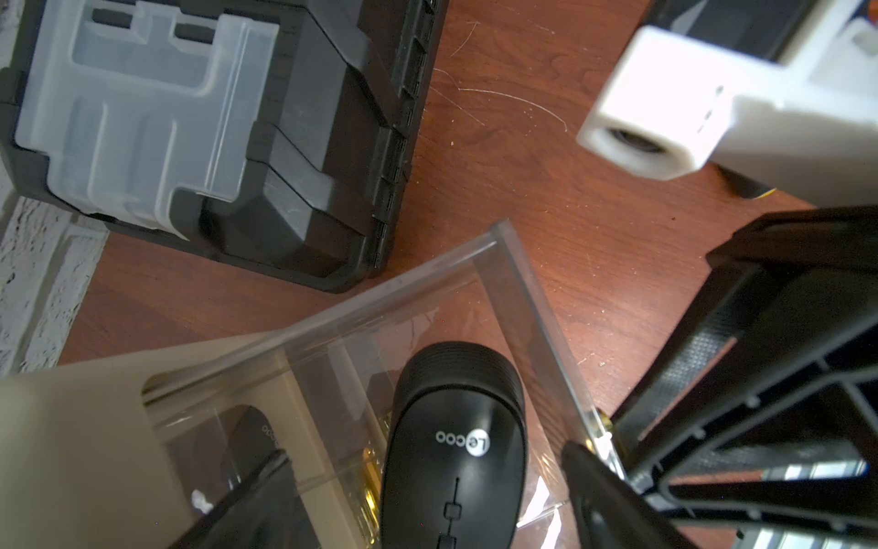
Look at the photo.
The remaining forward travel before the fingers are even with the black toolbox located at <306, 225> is 0.088 m.
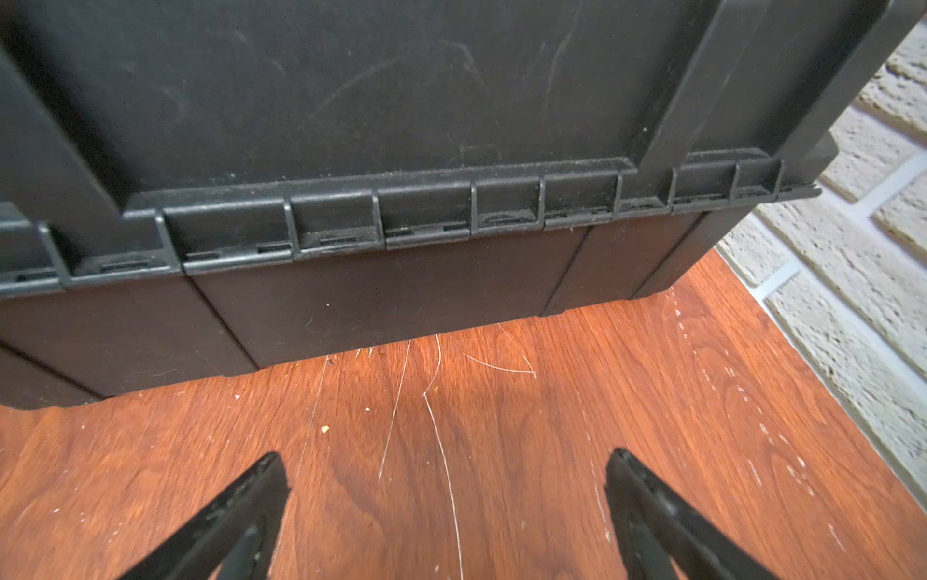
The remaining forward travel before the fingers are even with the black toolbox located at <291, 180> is 0.036 m.
